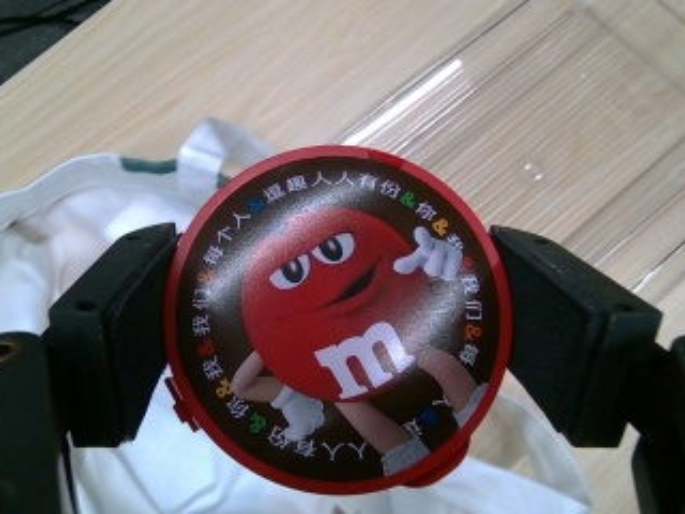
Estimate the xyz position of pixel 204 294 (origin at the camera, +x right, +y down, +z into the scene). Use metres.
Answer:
(-0.026, 0.007, 0.085)

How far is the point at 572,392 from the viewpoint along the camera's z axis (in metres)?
0.080

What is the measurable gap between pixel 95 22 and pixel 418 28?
0.264 meters

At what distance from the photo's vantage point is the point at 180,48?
1.181 ft

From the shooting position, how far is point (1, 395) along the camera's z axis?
5.6cm

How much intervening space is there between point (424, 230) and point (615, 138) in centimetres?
32.2

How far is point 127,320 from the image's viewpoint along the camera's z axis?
71 mm

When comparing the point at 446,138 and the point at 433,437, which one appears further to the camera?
the point at 446,138

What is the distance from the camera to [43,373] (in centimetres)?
6.0

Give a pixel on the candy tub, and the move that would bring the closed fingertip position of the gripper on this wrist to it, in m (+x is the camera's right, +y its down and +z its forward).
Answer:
(335, 322), offset (-0.001, 0.010, -0.027)

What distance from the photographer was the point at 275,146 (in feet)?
1.122

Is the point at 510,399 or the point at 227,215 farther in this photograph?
the point at 510,399

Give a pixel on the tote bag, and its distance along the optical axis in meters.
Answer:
(41, 258), 0.278 meters

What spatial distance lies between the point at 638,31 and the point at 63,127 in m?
0.446

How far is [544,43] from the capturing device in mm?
363

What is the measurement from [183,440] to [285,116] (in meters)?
0.239

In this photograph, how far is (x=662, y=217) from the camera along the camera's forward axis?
1.099 ft

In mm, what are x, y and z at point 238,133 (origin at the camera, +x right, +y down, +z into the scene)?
(-71, -83, 309)

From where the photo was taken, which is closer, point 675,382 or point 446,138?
point 675,382
